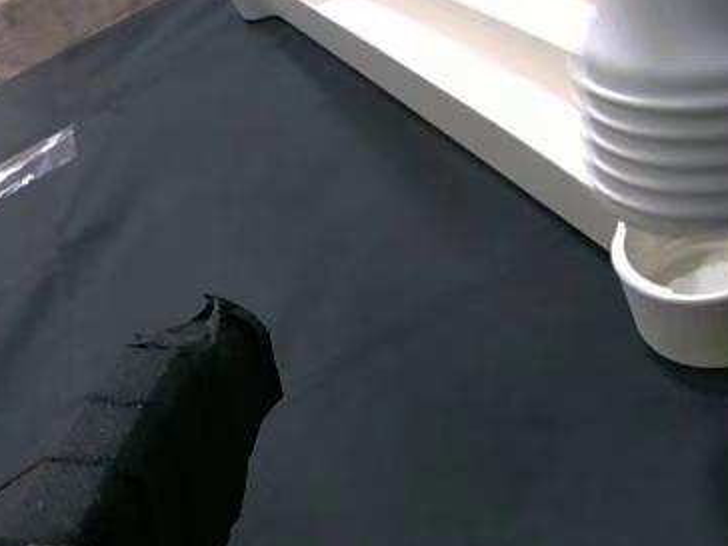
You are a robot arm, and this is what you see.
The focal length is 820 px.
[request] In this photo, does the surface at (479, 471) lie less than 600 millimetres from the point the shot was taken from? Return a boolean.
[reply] true
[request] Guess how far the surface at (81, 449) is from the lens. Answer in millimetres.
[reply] 73
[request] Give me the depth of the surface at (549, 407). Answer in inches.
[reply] 10.3
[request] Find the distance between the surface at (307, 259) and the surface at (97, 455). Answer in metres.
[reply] 0.308
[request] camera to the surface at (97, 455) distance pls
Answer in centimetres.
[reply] 7.2
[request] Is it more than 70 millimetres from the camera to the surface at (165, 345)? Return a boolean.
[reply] true
